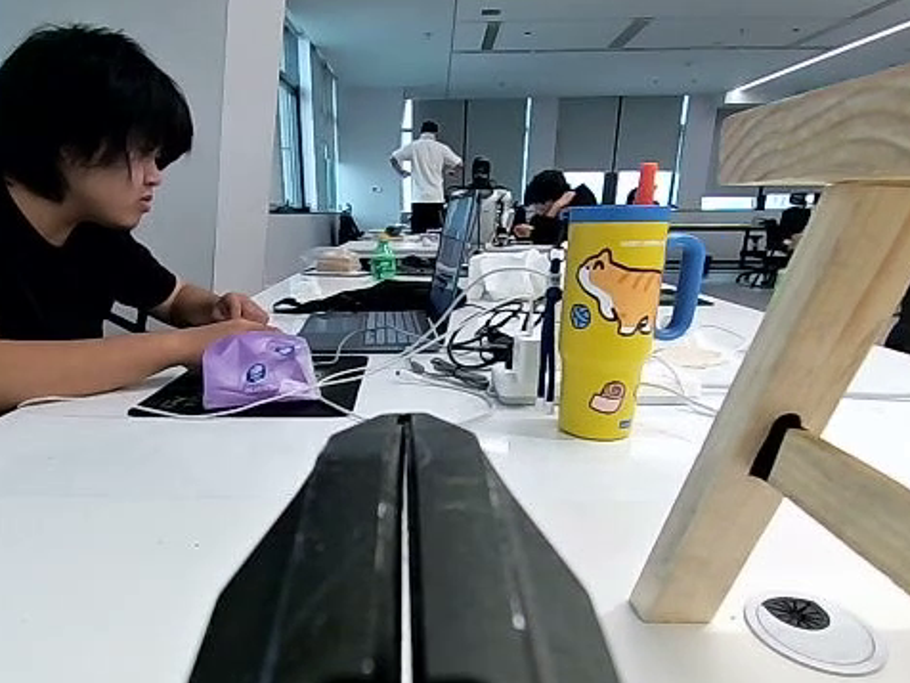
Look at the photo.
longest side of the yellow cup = 8.1 inches.
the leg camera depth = 8.7 inches.
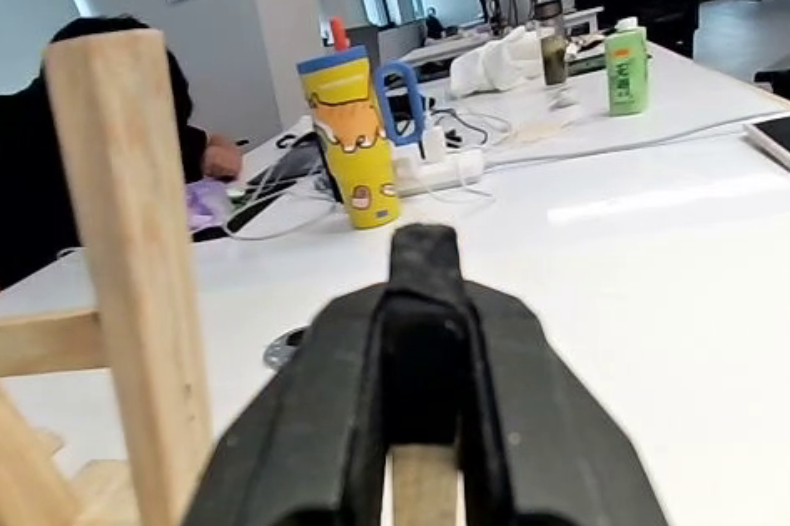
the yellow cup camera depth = 23.3 inches.
